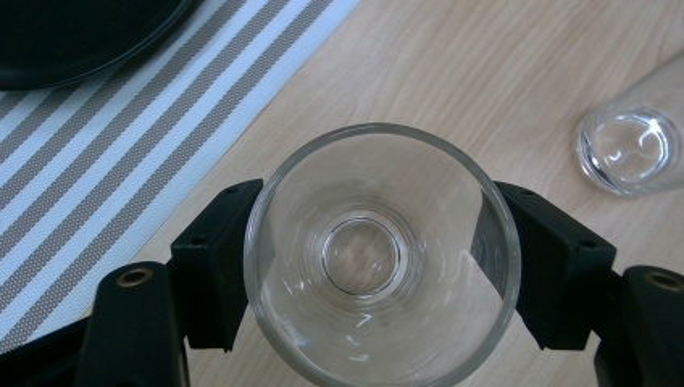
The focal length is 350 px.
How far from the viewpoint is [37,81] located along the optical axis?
0.202 metres

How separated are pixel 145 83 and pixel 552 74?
0.255 meters

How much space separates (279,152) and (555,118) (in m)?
0.168

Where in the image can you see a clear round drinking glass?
(381, 257)

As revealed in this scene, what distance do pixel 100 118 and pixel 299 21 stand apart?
0.139m

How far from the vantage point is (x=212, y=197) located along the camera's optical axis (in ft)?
0.679

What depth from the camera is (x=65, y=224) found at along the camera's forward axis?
0.206 metres

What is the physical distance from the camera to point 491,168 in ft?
0.674

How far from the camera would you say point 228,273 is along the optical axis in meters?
0.078

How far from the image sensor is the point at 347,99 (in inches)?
8.49

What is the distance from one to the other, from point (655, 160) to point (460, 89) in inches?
4.57

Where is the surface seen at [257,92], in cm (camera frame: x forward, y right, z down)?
(21.7, -5.3, -6.3)

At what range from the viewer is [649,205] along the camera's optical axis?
19.9 cm

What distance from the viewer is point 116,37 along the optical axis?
0.690 feet

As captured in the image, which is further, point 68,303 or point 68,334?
point 68,303

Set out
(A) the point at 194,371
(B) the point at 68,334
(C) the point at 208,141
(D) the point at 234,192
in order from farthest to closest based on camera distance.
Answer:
(C) the point at 208,141, (A) the point at 194,371, (D) the point at 234,192, (B) the point at 68,334

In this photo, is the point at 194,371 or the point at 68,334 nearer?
the point at 68,334

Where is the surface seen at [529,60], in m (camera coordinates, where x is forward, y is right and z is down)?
(0.217, 0.117, -0.083)

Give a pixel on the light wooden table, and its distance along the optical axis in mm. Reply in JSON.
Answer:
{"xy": [483, 89], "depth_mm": 214}
